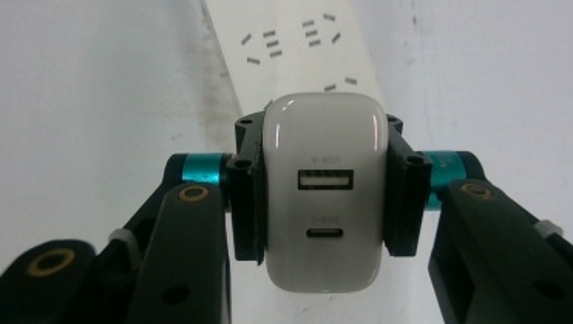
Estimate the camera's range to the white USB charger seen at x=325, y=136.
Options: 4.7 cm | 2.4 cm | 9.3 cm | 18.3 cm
9.3 cm
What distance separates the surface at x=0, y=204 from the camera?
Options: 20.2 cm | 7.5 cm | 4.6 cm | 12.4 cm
20.2 cm
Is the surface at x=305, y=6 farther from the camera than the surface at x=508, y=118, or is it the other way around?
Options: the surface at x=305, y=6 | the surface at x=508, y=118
the surface at x=508, y=118
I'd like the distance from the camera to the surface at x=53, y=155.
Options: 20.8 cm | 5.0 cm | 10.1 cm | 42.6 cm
20.8 cm
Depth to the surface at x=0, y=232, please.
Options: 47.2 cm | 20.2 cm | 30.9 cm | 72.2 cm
20.2 cm
